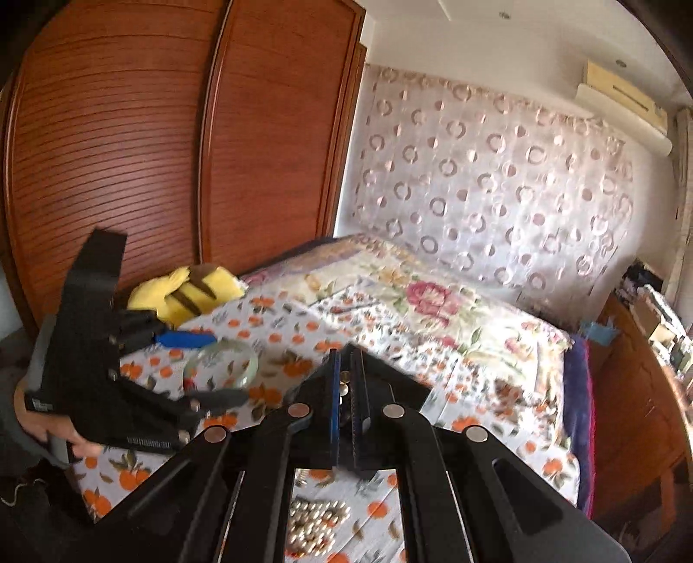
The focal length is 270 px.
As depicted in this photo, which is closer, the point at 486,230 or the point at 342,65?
the point at 342,65

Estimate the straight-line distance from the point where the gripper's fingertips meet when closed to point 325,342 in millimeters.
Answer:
304

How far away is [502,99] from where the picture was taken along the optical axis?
4.251ft

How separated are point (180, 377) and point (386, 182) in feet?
6.997

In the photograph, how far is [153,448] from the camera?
104mm

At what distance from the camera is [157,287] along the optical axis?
19.88 inches

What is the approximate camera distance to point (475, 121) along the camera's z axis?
58.65 inches

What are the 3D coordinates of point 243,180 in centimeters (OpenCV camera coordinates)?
(-38.2, -41.9, 88.6)

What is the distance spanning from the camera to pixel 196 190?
772 mm

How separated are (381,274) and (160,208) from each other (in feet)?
3.211

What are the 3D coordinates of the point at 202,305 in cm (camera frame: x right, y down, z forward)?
(-35.1, 3.4, 58.8)

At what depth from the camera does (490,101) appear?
4.446 feet

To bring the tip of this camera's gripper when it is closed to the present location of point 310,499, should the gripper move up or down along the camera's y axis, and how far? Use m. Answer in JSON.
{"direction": "down", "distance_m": 0.177}

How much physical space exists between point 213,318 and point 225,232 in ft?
1.999

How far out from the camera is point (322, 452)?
6.9cm

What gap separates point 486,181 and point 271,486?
6.856 feet

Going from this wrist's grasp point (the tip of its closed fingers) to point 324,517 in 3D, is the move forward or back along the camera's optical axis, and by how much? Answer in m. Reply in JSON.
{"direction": "forward", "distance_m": 0.065}

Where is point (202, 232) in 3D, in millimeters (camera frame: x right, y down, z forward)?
(-505, -213, 836)

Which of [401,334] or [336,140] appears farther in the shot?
[336,140]

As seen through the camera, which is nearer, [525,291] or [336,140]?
[336,140]

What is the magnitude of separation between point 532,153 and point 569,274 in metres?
0.924

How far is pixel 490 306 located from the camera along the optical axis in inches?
45.72

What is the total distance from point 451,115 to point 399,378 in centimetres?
204.1

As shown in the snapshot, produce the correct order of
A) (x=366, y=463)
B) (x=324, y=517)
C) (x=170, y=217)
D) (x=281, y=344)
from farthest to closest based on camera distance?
(x=170, y=217) > (x=281, y=344) > (x=324, y=517) > (x=366, y=463)

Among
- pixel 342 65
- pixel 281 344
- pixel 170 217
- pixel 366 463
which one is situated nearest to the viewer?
pixel 366 463

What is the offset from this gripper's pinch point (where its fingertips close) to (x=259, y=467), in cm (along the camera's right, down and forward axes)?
(-2.3, 0.8, -7.5)

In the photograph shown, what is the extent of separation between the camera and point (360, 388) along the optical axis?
9.3 cm
